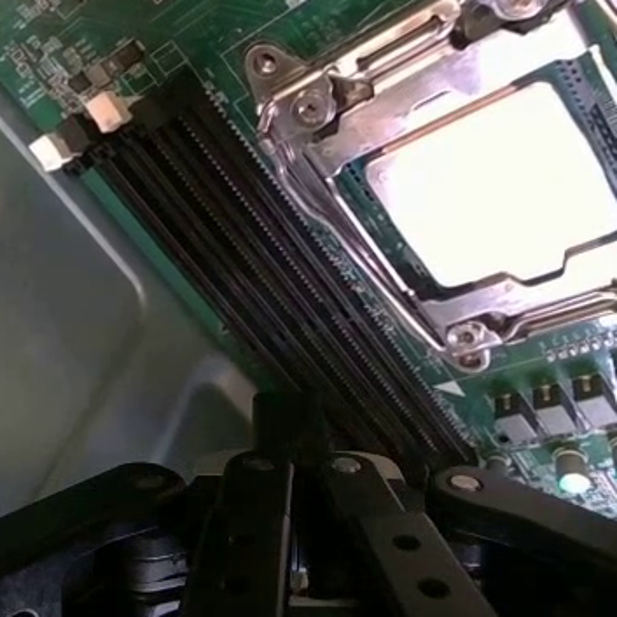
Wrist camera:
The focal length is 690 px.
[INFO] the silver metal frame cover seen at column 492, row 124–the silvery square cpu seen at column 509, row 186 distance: 1.4 centimeters
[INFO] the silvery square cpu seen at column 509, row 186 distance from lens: 14.1 centimeters
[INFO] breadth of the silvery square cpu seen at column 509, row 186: 4.2 centimeters
